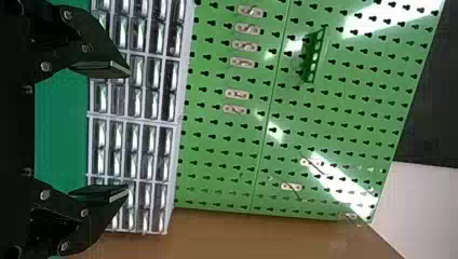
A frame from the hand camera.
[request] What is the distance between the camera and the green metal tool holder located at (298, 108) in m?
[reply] 0.788 meters.
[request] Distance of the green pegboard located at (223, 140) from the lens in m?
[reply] 0.799 meters.
